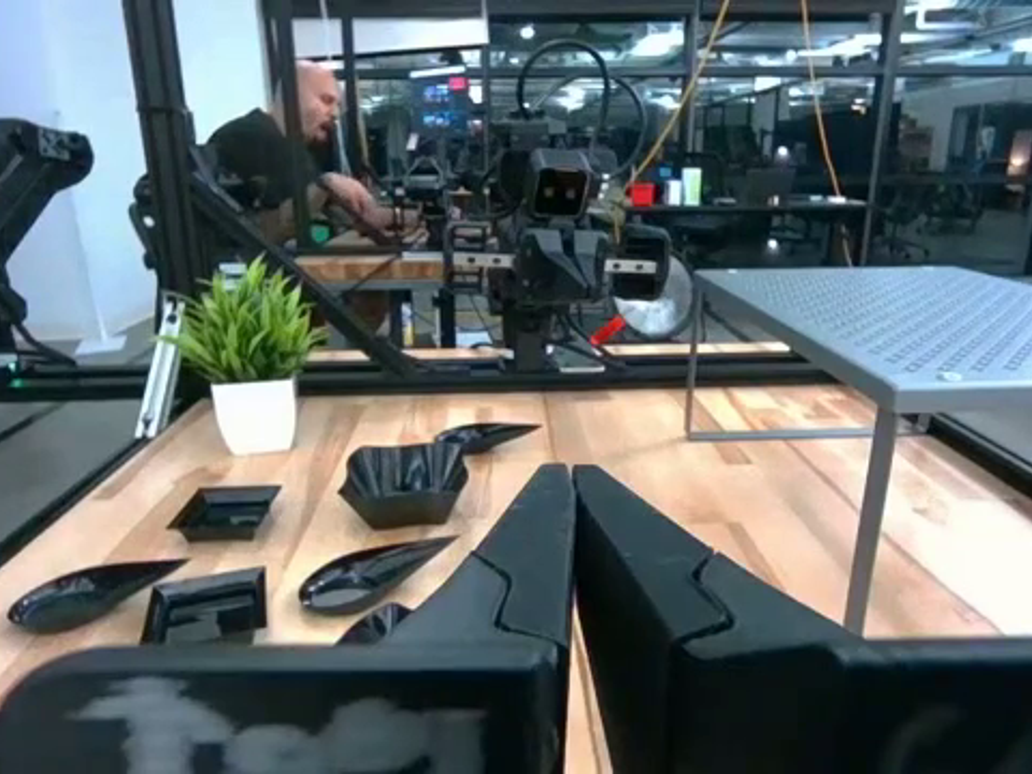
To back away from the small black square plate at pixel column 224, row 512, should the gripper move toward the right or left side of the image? Right
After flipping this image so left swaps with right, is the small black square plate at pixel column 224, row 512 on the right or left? Right
